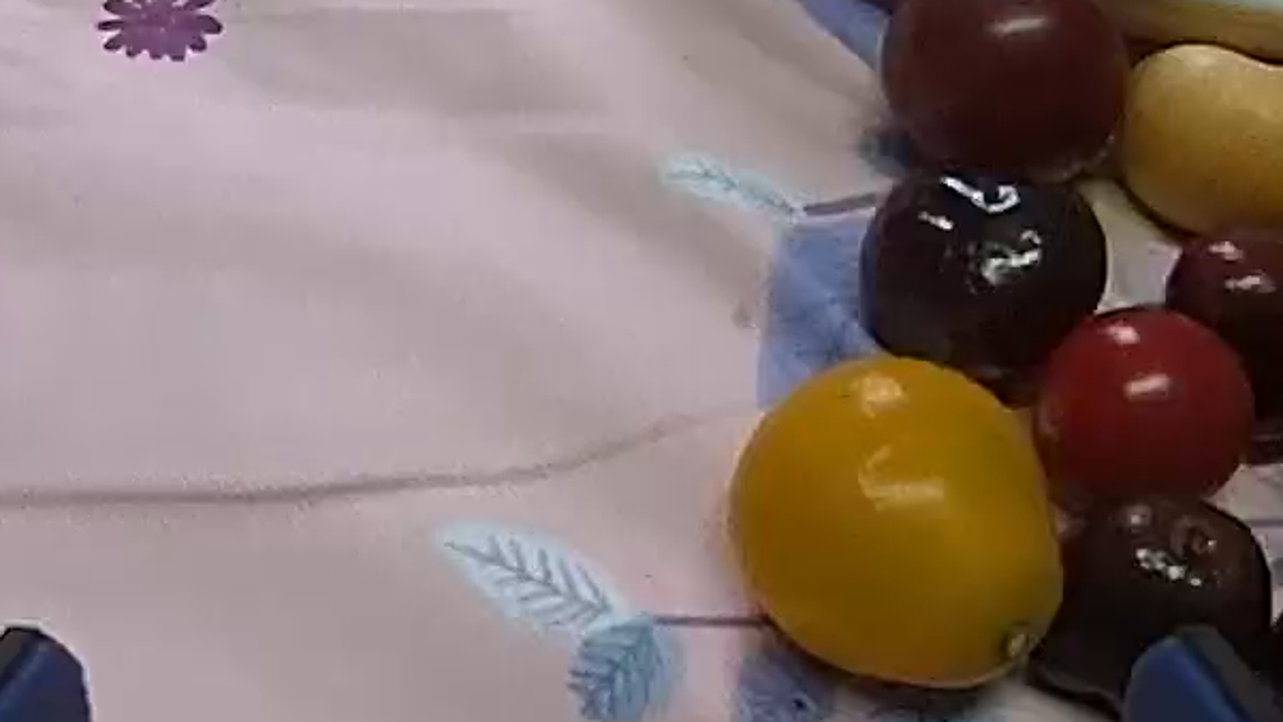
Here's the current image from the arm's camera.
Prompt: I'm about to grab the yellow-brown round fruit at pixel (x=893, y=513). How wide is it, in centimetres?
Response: About 4 cm.

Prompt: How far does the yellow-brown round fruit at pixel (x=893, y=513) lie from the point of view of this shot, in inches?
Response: About 6 in.

